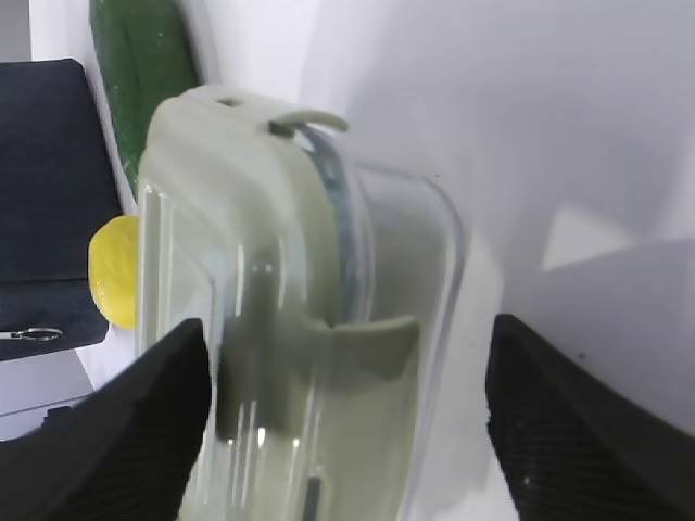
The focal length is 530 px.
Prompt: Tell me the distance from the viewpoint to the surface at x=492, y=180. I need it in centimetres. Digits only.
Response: 13.1

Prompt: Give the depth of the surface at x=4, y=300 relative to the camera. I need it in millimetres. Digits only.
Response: 371

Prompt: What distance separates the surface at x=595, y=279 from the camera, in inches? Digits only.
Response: 4.4

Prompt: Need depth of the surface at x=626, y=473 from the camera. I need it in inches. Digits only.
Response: 2.6

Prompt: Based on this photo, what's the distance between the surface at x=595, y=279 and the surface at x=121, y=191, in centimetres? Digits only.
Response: 38.7

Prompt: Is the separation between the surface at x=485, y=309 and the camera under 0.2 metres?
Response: yes

